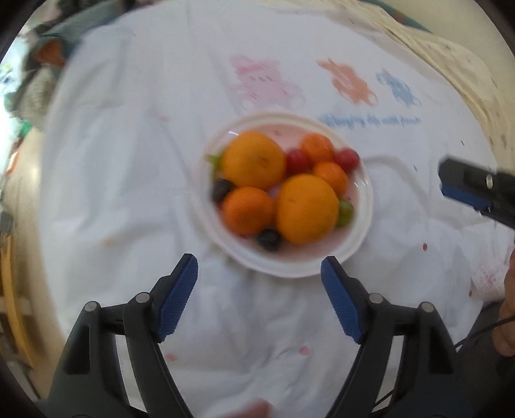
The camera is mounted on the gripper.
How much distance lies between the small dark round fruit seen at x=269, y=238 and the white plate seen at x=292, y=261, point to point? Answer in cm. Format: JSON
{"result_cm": 3.1}

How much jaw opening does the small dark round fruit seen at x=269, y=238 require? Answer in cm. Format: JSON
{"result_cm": 2.2}

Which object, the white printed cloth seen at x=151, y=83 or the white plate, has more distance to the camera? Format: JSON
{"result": "white printed cloth"}

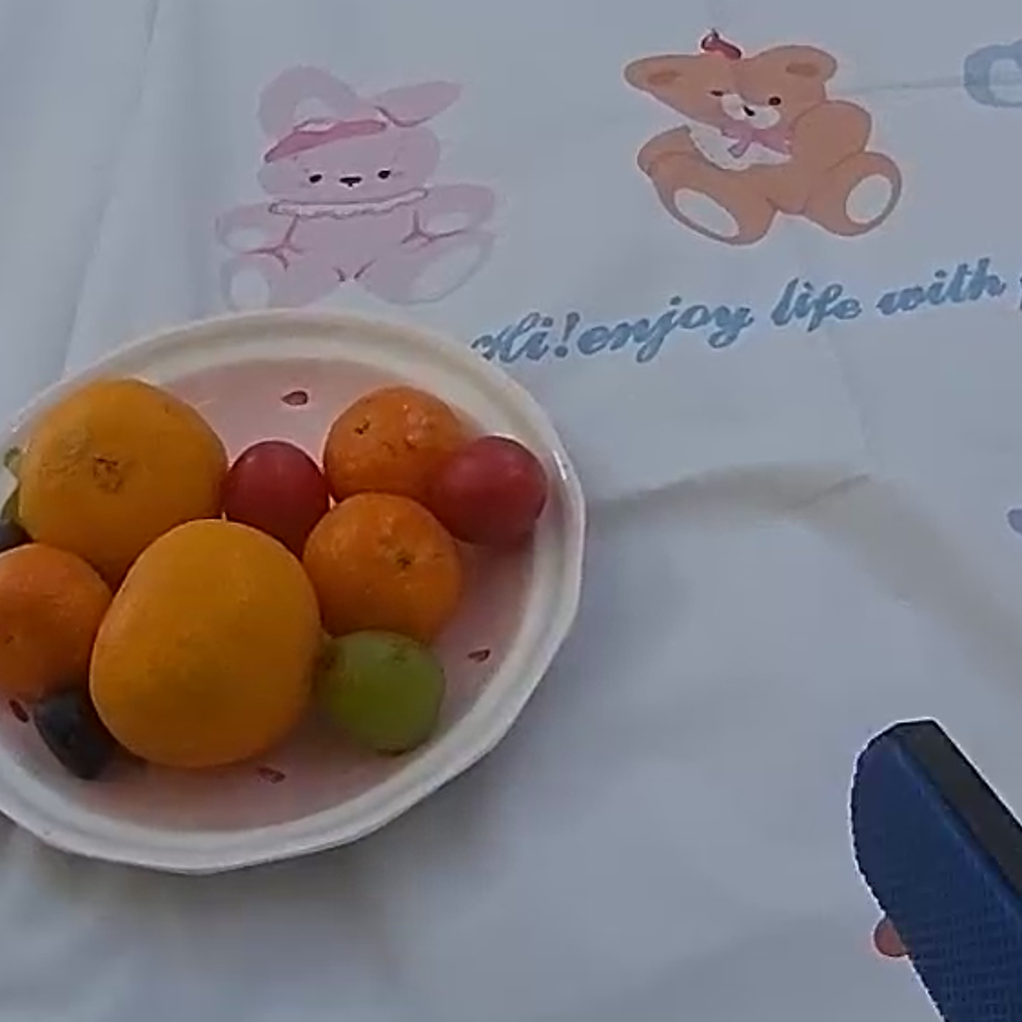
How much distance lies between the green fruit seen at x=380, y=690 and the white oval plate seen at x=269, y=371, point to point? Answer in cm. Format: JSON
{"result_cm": 14.4}

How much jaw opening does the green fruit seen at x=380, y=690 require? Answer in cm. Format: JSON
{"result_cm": 3.2}

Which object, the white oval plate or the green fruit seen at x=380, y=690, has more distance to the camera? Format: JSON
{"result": "white oval plate"}

